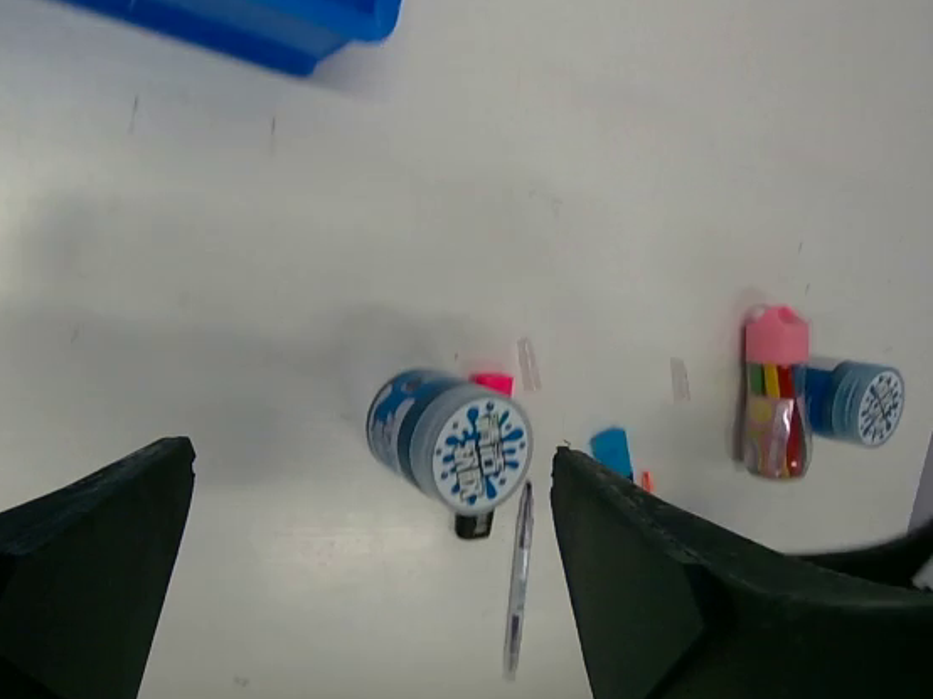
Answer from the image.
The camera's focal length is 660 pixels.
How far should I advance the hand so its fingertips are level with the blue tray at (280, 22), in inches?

7.7in.

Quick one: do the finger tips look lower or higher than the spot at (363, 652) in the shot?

Higher.

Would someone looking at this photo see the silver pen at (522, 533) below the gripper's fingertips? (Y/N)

Y.

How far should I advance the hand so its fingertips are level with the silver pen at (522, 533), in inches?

4.9in.

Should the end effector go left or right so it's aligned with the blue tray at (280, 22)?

Left.

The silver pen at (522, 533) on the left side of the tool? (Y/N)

N.

